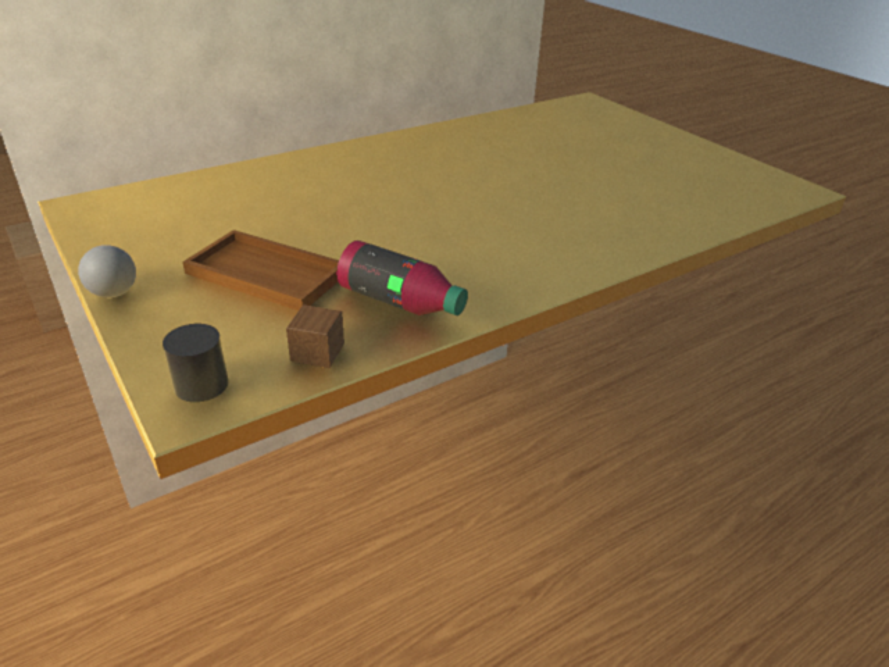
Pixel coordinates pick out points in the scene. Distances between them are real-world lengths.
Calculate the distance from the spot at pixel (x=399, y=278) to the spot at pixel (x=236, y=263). Approximately 0.219 m.
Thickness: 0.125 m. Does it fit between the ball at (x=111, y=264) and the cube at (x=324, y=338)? Yes.
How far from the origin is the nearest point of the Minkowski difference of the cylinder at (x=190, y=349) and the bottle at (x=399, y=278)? Approximately 0.167 m.
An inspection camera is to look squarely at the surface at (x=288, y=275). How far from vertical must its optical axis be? Approximately 0°.
